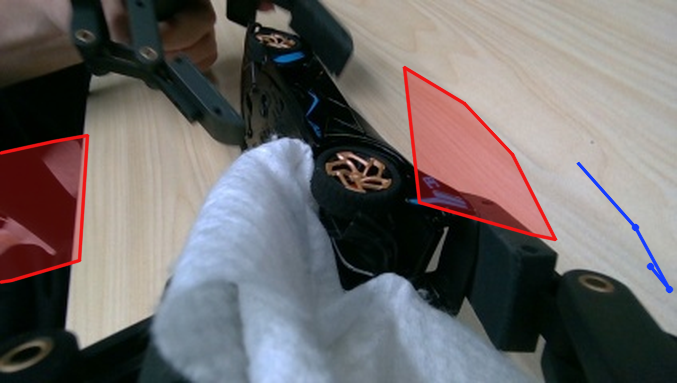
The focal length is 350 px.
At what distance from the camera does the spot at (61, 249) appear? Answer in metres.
0.332
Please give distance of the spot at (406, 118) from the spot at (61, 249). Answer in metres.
0.350
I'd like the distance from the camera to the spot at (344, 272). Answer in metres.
0.078
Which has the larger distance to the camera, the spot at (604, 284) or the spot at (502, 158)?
spot at (502, 158)
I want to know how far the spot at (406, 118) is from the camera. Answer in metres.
0.185
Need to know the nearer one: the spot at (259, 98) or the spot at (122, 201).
spot at (259, 98)
